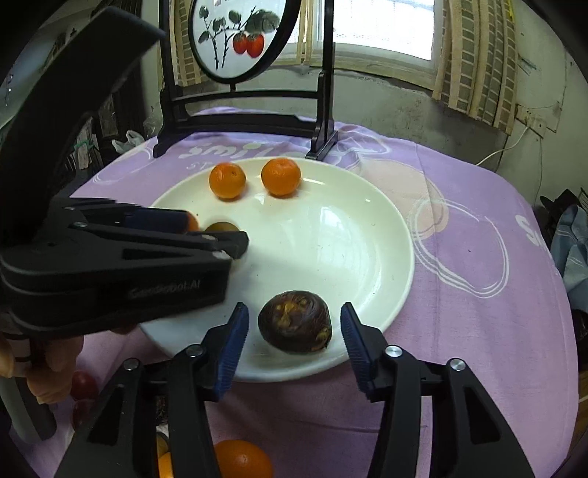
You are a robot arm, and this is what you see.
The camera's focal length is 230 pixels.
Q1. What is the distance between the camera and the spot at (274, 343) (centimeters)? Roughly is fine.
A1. 13 cm

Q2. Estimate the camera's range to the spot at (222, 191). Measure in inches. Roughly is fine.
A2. 10 in

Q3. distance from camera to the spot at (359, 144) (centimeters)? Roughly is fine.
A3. 37 cm

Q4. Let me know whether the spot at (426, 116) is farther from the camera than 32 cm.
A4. yep

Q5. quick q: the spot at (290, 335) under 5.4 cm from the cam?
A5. nope

